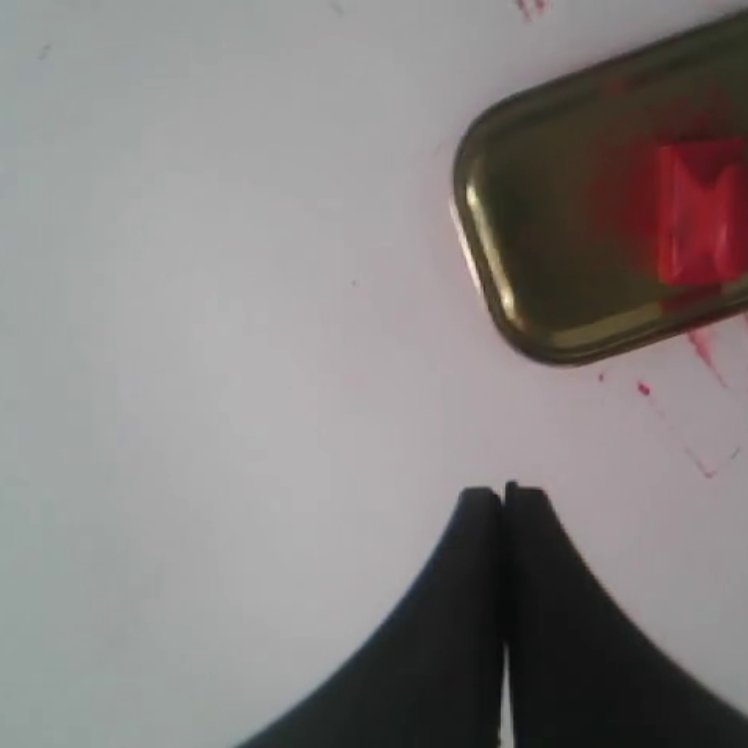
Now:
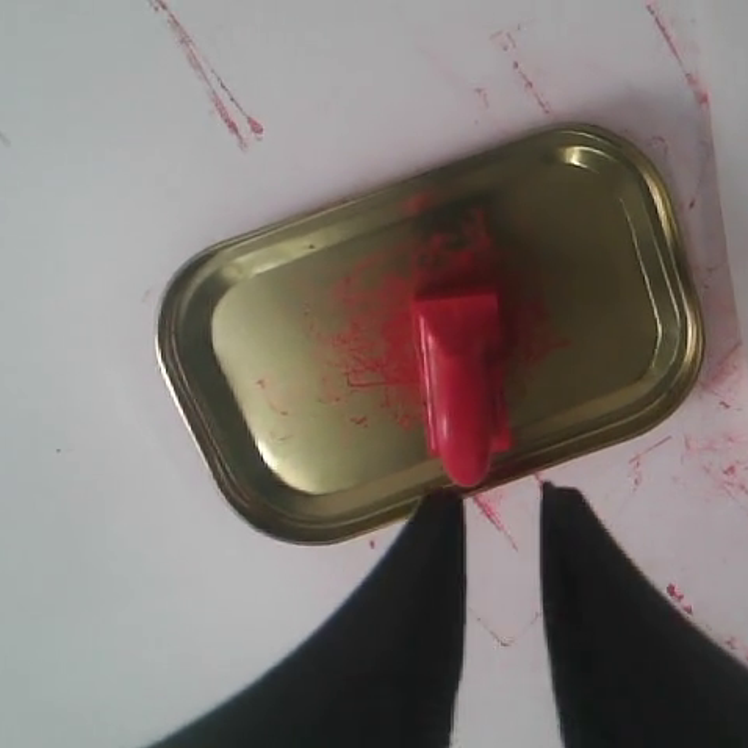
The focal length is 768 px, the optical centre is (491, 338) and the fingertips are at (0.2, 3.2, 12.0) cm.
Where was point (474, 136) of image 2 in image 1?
[729, 3]
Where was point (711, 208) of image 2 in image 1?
out of view
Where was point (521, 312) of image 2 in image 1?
out of view
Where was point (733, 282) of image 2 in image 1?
out of view
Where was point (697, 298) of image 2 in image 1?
out of view
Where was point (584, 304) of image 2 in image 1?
out of view
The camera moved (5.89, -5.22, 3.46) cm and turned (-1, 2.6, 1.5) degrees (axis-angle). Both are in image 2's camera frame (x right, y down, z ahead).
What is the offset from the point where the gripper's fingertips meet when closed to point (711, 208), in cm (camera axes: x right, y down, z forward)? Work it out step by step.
Same point in image 1: out of view, so can't triangulate
Depth ≈ 20.6 cm
Right of the camera = (x - centre x) × depth / focal length = (711 - 491) × 20.6 / 768 = 5.9 cm
Down from the camera = (y - centre y) × depth / focal length = (208 - 338) × 20.6 / 768 = -3.5 cm
Offset = (right, down, depth) - fingertips = (5.9, -3.5, 20.6) - (0.2, 3.2, 12.0) = (5.7, -6.7, 8.6) cm
Between the fingers? no
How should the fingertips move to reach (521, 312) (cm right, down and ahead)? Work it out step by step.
Same point in image 1: out of view, so can't triangulate
Depth ≈ 20.8 cm
Right of the camera = (x - centre x) × depth / focal length = (521 - 491) × 20.8 / 768 = 0.8 cm
Down from the camera = (y - centre y) × depth / focal length = (312 - 338) × 20.8 / 768 = -0.7 cm
Offset = (right, down, depth) - fingertips = (0.8, -0.7, 20.8) - (0.2, 3.2, 12.0) = (0.6, -3.9, 8.8) cm
Between the fingers? no
